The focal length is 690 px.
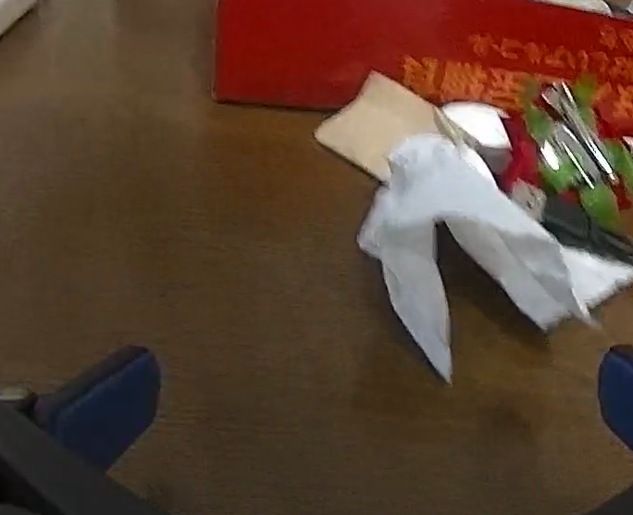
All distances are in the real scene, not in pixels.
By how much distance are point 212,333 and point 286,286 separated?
33mm

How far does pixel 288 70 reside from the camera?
313mm

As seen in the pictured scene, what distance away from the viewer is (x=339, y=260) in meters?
0.242

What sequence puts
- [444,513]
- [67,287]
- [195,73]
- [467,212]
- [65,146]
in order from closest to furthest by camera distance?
1. [444,513]
2. [467,212]
3. [67,287]
4. [65,146]
5. [195,73]

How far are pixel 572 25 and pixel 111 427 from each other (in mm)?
272

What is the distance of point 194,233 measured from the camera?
0.246 meters

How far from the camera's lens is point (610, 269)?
0.800 ft

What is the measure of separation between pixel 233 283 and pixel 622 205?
0.157 m

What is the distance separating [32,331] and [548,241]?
155 millimetres

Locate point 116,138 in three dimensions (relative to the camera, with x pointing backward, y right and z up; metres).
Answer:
(-0.292, -0.089, 0.050)

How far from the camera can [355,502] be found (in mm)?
167

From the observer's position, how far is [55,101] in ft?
1.028

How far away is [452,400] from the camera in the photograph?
0.196m

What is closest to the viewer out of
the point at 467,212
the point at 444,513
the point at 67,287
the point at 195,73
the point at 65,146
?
the point at 444,513

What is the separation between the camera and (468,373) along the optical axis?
205 mm

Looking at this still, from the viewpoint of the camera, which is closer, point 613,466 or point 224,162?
point 613,466

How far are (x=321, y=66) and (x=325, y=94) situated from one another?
1.5cm

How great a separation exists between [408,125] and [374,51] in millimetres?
39

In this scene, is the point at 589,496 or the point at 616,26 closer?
the point at 589,496

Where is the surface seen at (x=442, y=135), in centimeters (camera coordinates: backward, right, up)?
(-29.4, 5.5, 5.3)

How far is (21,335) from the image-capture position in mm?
197

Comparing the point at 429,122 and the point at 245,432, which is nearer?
the point at 245,432

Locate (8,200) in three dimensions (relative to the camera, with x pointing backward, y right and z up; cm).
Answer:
(-24.8, -11.9, 1.9)
